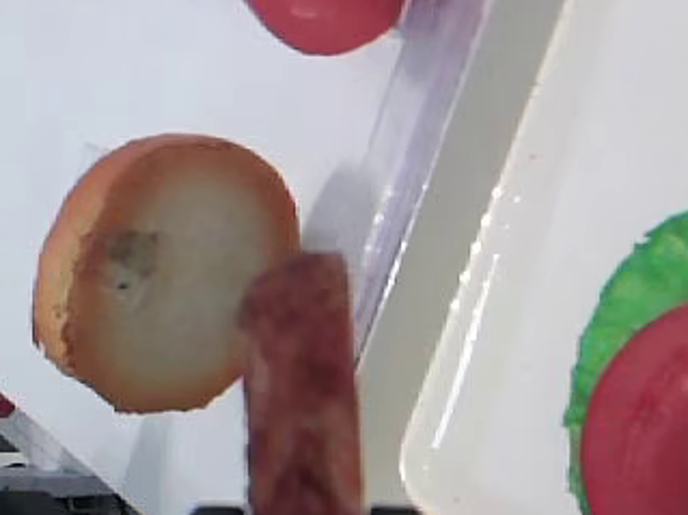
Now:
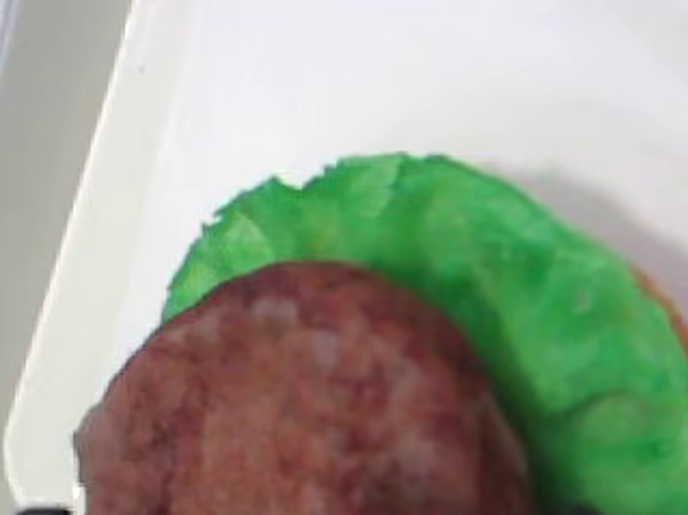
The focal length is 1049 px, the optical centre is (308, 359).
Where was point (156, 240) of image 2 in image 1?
[547, 280]
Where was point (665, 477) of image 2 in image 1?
out of view
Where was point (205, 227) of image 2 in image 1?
[638, 245]
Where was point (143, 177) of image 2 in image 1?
[534, 234]
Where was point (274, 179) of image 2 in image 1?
out of view
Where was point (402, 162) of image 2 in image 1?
out of view
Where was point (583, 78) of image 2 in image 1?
out of view
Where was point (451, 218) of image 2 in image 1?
out of view
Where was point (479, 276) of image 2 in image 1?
out of view
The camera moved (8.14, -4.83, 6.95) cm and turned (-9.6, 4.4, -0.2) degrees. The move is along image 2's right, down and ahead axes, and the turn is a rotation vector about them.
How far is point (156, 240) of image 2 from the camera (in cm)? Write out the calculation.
Match in image 1: (547, 280)
Lens distortion: small
With the camera's turn undone = (547, 280) rotated by (9.6, -4.4, 0.2) degrees = (469, 102)
Disparity in x = 469 − 156 = 313 px
Pixels from centre = 469 − 308 = 161 px
Depth = (focal length × move right − pixels from centre × move ahead) ÷ disparity = (1049 × 8.14 − 161 × 6.95) ÷ 313 = (8538.86 − 1118.95) ÷ 313 = 7419.91 ÷ 313 = 23.7 cm
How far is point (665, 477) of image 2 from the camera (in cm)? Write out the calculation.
Match in image 1: out of view, so can't triangulate
Depth ≈ 14.4 cm
